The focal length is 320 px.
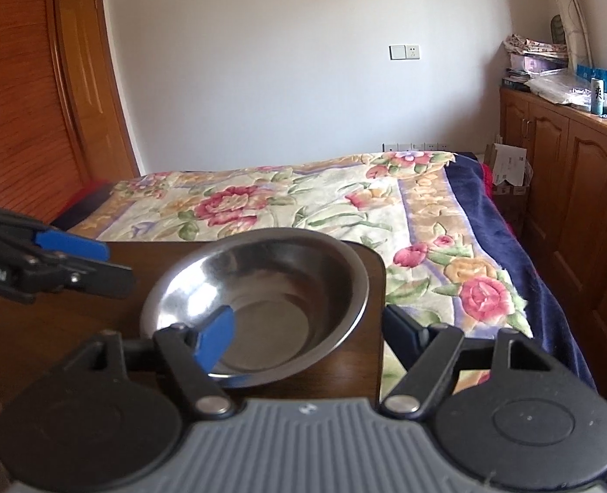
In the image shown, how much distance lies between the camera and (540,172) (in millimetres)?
1223

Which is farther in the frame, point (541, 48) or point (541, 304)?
point (541, 48)

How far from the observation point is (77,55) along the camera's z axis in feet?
4.663

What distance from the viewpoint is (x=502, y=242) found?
693 millimetres

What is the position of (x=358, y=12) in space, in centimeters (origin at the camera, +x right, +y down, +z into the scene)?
(31.2, -133.1, 145.4)

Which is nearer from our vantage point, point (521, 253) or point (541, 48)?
point (521, 253)

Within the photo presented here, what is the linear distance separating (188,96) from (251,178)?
116.7 cm

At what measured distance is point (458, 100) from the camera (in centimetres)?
163.0

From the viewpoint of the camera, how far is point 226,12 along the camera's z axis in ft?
5.067

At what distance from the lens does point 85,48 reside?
1.476 metres

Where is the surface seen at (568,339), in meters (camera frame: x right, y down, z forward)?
(0.469, 0.173, 0.406)

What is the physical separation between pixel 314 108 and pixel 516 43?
1.316 meters

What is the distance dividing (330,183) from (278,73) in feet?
3.635

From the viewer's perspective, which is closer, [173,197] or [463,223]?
[463,223]

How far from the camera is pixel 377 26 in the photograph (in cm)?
148.5

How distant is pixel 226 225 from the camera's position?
3.012ft

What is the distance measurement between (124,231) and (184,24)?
1539 mm

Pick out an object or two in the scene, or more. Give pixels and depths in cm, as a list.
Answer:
- dark wooden table (68,332): 21.7 cm
- floral blanket (307,198): 99.9 cm
- steel bowl (273,293): 18.9 cm
